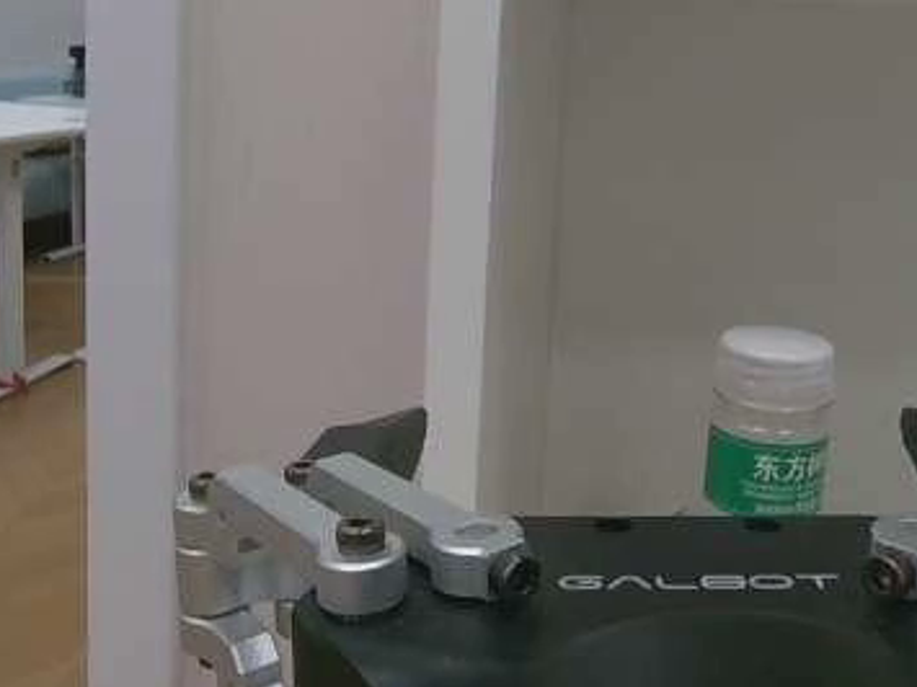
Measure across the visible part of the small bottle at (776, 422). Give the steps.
Physical size ≈ 3.8 cm
Edges: (713, 416), (828, 428)
Size in the image = √((828 - 713)² + (428 - 416)²) = 116 px
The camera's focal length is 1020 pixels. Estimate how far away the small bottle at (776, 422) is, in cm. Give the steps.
Depth = focal length × physical size / size in the image = 1020 × 3.8 / 116 = 33.4 cm
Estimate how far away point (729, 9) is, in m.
0.529
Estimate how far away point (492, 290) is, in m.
0.320
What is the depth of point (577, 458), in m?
0.565
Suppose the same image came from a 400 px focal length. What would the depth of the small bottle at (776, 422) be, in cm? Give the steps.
Depth = focal length × physical size / size in the image = 400 × 3.8 / 116 = 13.1 cm
